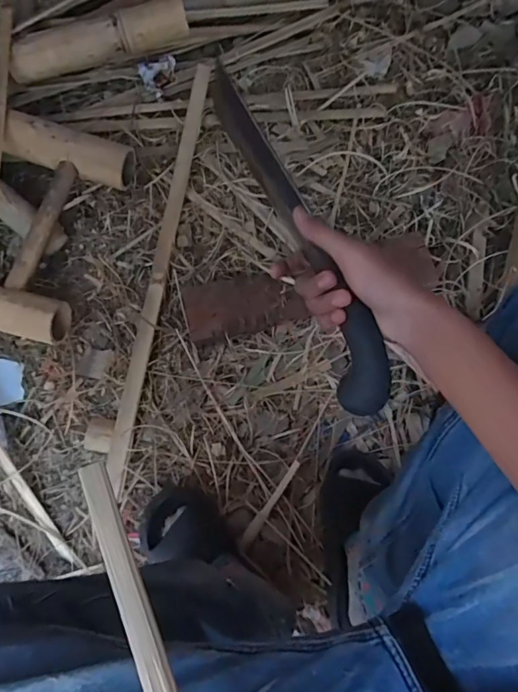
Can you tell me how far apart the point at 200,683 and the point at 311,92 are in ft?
3.511

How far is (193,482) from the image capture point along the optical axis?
0.820 metres

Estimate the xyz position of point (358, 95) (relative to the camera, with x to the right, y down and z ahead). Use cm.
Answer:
(22.3, -56.1, 102.3)

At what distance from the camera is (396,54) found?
107.0 cm

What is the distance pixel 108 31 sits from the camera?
2.955ft

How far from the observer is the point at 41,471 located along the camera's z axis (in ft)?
2.666

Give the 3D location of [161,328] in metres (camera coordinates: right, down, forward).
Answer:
(-0.190, -0.035, 0.887)

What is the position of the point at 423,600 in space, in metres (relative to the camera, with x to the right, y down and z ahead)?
(0.141, 0.219, 0.393)

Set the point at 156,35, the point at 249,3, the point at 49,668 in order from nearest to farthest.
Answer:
the point at 49,668 < the point at 156,35 < the point at 249,3

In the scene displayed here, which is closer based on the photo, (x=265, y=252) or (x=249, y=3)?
(x=265, y=252)

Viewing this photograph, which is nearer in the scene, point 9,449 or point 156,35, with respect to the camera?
point 9,449

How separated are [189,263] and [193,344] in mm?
163

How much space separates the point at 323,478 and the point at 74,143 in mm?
772

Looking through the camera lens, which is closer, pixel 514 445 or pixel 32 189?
pixel 514 445

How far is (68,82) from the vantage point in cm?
104.1

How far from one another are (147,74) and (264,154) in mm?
740

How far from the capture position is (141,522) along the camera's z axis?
2.482 feet

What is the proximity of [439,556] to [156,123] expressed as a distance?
984mm

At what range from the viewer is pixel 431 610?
1.268 ft

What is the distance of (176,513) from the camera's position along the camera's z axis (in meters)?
0.758

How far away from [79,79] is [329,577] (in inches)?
44.94

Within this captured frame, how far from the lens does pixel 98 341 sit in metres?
0.887

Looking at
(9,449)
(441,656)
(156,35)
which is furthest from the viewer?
(156,35)
